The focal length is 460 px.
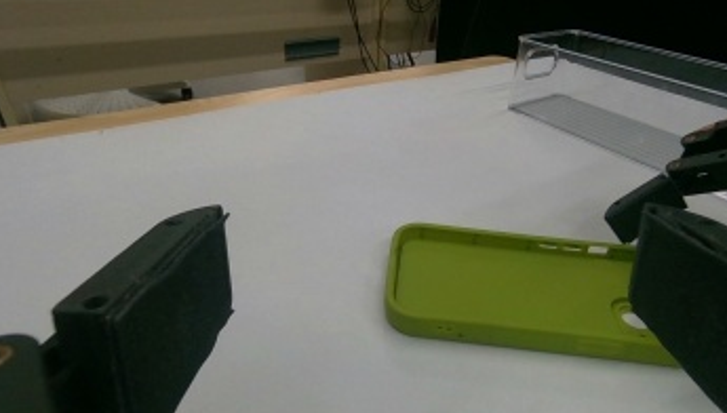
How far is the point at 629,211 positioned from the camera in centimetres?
25.1

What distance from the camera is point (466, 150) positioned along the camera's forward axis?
14.99 inches

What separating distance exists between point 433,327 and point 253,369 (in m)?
0.079

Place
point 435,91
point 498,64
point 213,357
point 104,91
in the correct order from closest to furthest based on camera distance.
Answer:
point 213,357, point 435,91, point 498,64, point 104,91

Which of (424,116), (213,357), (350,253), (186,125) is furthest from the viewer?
(424,116)

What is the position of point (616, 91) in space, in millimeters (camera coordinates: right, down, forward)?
(214, -97, 375)

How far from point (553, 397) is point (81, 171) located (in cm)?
32.7

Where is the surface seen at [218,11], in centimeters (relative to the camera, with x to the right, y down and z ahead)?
(-43.6, -58.6, 136.7)

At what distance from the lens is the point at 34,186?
305 millimetres

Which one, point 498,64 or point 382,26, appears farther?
point 382,26

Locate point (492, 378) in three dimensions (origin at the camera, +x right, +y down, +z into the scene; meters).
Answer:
(0.054, 0.072, 0.190)

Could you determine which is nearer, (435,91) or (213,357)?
(213,357)

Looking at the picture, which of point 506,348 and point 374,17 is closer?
point 506,348

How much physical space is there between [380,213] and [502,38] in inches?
50.49

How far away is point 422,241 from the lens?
26.5cm

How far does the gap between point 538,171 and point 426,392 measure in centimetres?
22.8

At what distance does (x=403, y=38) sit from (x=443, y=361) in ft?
5.720

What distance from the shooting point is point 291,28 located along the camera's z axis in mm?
1517

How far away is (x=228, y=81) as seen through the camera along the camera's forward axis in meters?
1.513

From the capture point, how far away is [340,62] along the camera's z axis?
1681mm

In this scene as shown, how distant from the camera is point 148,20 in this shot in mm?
1287

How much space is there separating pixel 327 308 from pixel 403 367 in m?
0.048

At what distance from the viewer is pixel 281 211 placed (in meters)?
0.293
